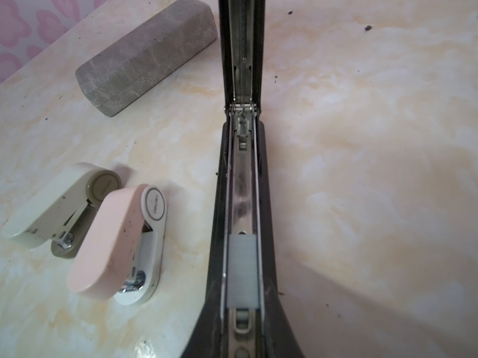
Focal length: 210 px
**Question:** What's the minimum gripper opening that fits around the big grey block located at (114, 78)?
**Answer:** 6.6 cm.

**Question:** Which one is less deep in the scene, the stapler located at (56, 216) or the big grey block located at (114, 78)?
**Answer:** The stapler.

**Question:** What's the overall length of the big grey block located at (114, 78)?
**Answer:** 15.4 cm.

